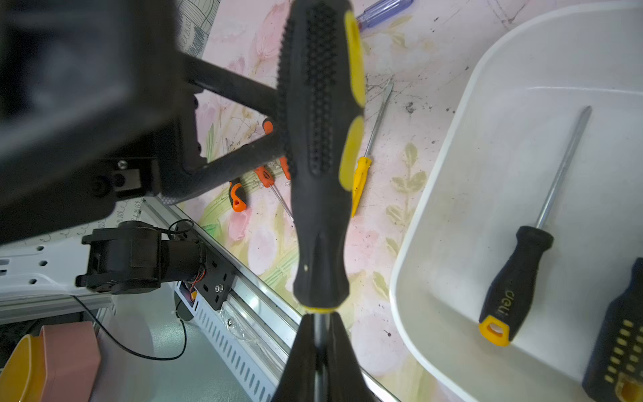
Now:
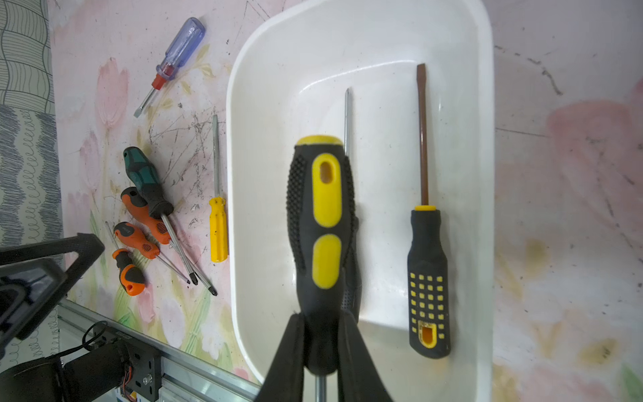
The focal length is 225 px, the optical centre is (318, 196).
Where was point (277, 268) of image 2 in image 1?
[423, 248]
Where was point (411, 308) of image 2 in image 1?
[612, 355]
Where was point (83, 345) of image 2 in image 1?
[168, 231]
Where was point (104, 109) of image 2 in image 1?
[263, 42]
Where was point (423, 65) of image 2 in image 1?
out of view
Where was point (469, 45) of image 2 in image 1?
out of view
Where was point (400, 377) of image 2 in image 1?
out of view
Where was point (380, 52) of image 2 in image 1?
out of view
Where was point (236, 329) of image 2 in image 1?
[393, 285]
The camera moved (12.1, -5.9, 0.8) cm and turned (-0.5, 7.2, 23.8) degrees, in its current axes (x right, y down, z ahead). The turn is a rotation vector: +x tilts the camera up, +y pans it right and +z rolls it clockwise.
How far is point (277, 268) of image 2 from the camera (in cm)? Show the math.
Same point in image 1: (423, 248)
Lens distortion: small
With the camera's turn undone = (423, 248) rotated by (0.5, -7.2, -23.8) degrees = (402, 205)
Parallax in x = 402 - 277 = 125 px
Pixels from centre = 402 - 318 = 84 px
Depth = (focal length * move right - pixels from centre * move ahead) / parallax = (225 * 12.1 - 84 * 0.8) / 125 = (2722.5 - 67.2) / 125 = 2655.3 / 125 = 21.2 cm
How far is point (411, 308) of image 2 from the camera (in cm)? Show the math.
Same point in image 1: (612, 355)
Lens distortion: small, but non-square pixels can throw off triangulation
Depth ≈ 15.6 cm
